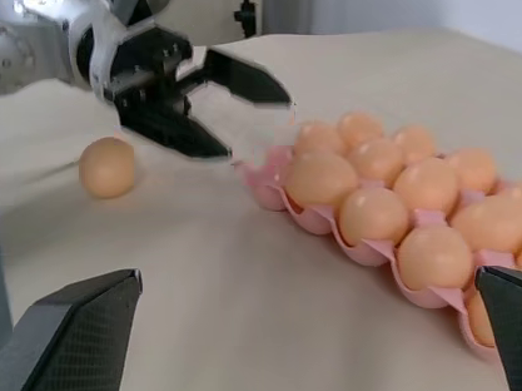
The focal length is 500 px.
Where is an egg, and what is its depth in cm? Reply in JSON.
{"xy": [435, 255], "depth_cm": 26.6}
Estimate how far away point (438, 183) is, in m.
0.314
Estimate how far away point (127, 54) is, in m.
0.299
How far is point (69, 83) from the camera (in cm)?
34.2
